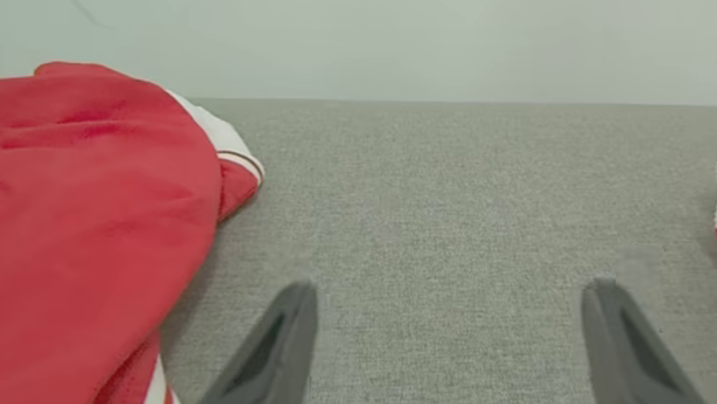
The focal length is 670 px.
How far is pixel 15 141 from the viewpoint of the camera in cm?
29.0

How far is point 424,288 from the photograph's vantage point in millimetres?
245

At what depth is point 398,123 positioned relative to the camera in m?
0.387

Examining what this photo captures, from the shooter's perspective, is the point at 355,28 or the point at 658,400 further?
the point at 355,28

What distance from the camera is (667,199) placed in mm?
292

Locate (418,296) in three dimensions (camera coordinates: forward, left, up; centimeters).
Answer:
(24.1, -2.2, -3.5)

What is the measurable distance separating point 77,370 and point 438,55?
0.460m

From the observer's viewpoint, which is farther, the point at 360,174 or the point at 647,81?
the point at 647,81

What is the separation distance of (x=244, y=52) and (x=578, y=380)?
0.459 m

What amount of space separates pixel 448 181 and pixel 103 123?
153 mm

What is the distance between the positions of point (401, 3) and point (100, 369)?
44.9 centimetres

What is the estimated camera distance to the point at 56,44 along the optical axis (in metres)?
0.594

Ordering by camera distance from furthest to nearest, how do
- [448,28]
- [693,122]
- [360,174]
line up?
[448,28], [693,122], [360,174]

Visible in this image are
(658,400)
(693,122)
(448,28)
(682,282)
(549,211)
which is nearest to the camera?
(658,400)

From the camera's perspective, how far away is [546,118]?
392 millimetres

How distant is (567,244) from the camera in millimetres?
263

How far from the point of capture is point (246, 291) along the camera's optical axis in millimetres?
251

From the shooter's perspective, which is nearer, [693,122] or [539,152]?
[539,152]

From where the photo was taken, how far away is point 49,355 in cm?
18.9

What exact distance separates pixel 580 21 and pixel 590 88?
2.40 inches

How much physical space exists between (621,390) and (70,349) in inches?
6.26

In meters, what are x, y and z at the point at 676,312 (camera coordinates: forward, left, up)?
(0.225, -0.113, -0.040)

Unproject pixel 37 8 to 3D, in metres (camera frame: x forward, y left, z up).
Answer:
(0.583, 0.261, 0.157)
